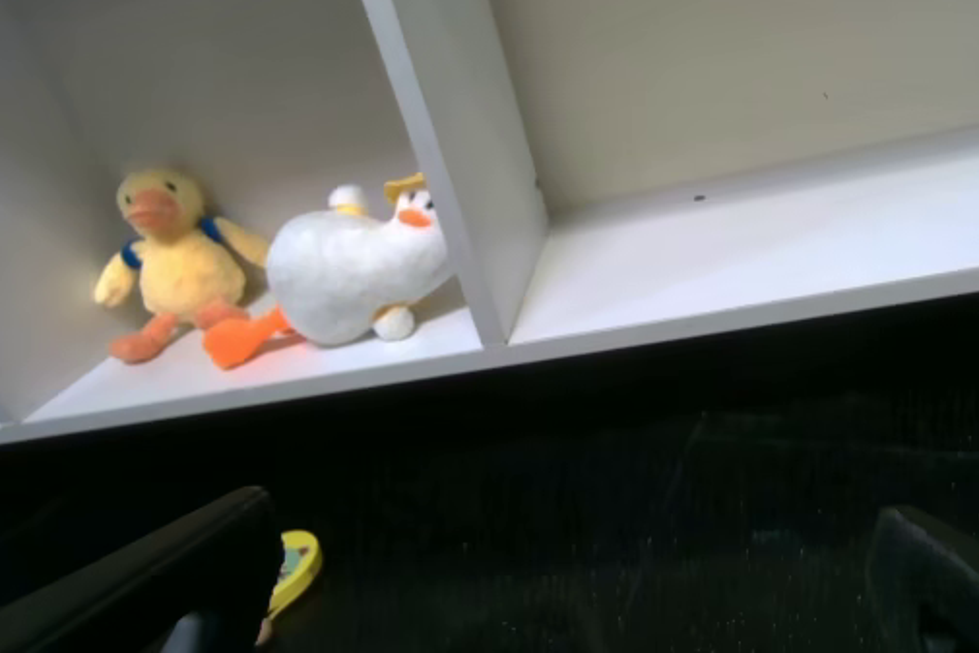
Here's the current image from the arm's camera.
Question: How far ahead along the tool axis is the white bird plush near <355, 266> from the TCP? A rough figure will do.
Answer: about 0.24 m

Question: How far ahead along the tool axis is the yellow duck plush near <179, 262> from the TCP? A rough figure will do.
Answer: about 0.32 m

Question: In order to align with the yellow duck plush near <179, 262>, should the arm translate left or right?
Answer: left

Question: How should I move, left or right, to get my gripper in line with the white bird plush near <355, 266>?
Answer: left

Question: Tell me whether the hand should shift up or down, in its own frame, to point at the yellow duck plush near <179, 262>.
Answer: down

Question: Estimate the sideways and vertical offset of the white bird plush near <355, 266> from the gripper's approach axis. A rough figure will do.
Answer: 0.13 m to the left / 0.07 m down

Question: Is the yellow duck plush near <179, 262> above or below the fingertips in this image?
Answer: above

